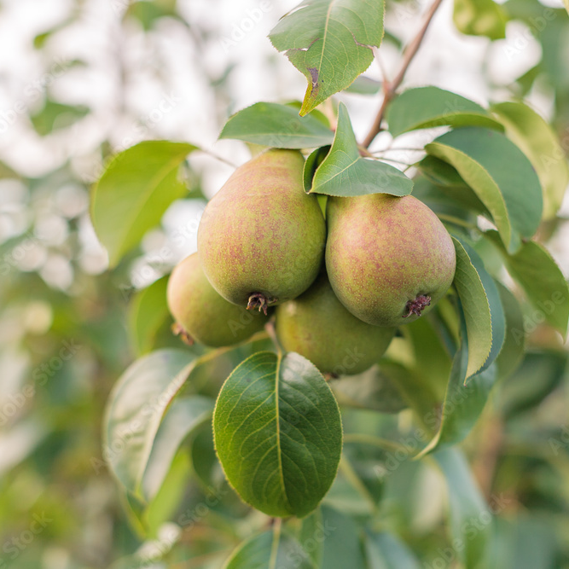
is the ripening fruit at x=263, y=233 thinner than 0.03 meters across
No.
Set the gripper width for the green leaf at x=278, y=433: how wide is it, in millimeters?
57 millimeters, roughly.
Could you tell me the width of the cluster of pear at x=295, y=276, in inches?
Around 4.7 inches across.
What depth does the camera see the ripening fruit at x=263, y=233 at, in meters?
Roughly 0.307 meters.
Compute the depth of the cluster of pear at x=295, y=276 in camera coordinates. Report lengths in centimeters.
Approximately 31.8 centimeters.
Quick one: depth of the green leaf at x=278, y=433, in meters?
About 0.336 meters.
